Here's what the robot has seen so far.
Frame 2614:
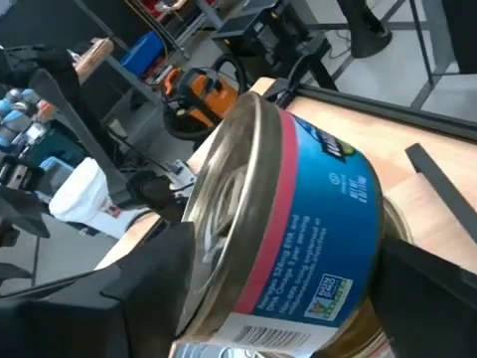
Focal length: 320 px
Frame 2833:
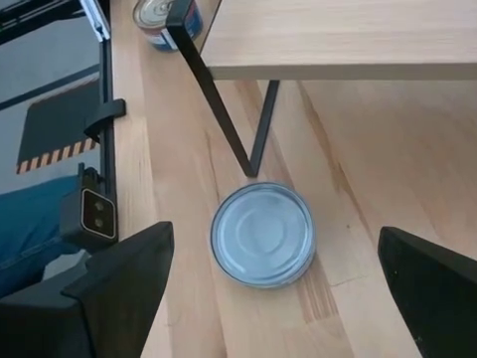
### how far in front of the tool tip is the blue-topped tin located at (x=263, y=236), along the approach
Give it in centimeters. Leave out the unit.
12.8

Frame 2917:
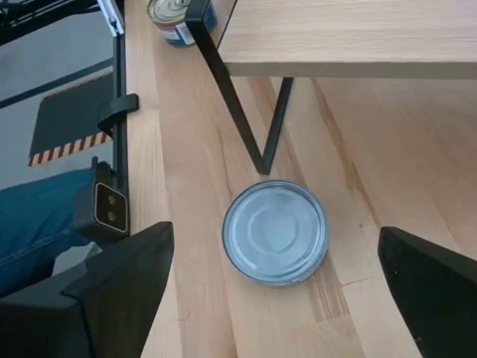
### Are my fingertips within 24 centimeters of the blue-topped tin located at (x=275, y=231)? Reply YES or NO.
YES

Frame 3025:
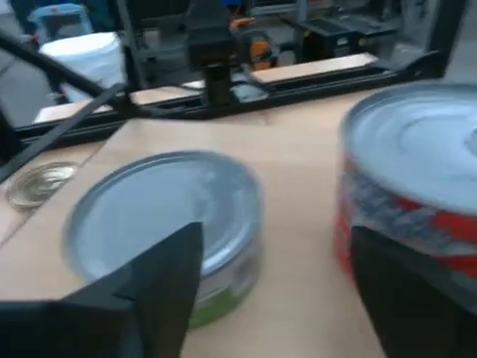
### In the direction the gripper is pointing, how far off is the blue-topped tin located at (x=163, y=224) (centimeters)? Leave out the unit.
2.0

